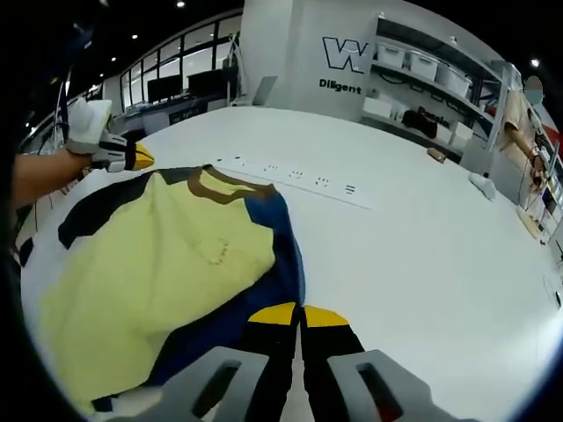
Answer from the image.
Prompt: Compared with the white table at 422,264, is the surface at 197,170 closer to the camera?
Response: No.

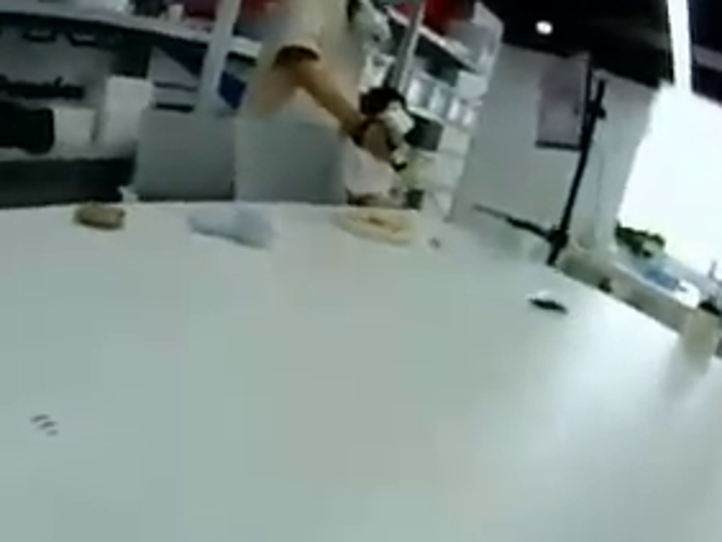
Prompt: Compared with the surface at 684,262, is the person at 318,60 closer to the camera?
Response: Yes.

